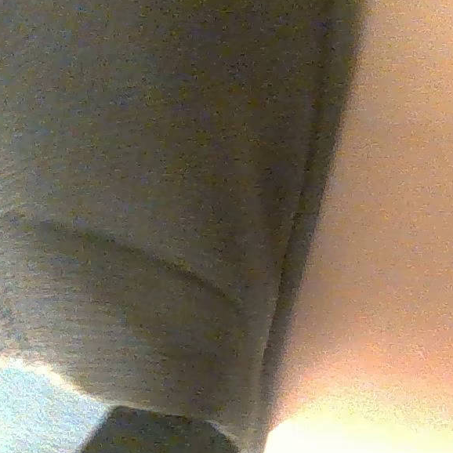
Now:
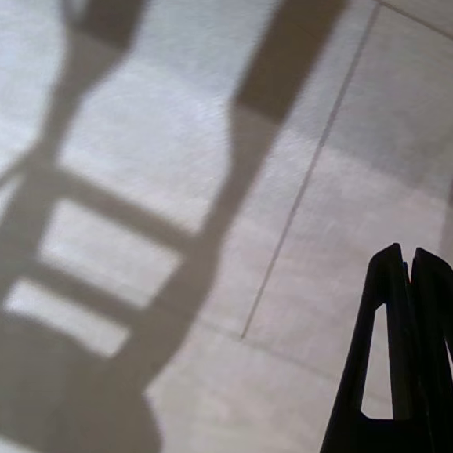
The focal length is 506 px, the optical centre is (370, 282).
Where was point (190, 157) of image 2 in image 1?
out of view
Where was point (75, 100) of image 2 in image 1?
out of view
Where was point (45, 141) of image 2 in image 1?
out of view
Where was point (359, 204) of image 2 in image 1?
out of view
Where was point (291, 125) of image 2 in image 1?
out of view
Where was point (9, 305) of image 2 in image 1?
out of view
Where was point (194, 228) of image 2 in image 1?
out of view
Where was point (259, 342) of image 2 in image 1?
out of view
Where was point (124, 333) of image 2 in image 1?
out of view
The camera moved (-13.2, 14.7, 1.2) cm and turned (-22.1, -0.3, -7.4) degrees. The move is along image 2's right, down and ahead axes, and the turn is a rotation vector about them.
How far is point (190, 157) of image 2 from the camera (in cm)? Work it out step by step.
In image 1: out of view, so can't triangulate
Depth ≈ 25.5 cm
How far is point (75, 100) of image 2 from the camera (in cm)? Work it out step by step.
In image 1: out of view, so can't triangulate
Depth ≈ 25.0 cm
